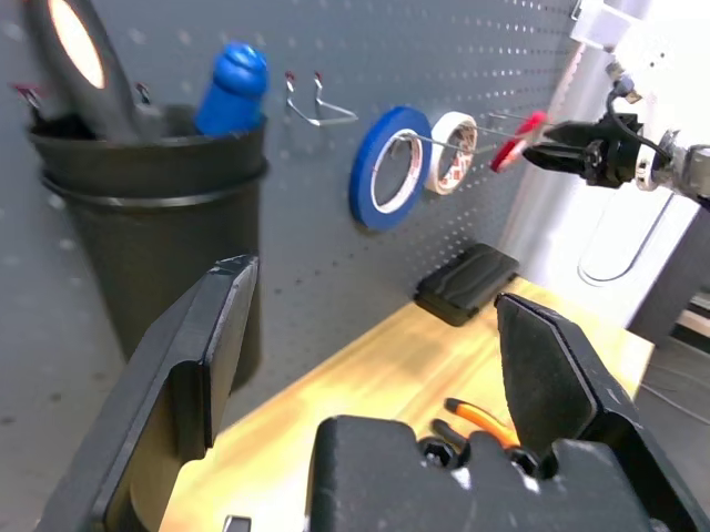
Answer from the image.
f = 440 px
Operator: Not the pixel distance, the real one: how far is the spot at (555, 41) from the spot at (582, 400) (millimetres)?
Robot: About 729 millimetres.
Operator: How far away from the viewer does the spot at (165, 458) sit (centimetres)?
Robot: About 7.7 centimetres.
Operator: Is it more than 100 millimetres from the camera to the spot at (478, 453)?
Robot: No.
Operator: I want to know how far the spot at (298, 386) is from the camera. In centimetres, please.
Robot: About 47.2 centimetres.
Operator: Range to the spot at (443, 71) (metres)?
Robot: About 0.436 metres.
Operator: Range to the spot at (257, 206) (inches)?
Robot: About 6.9 inches.
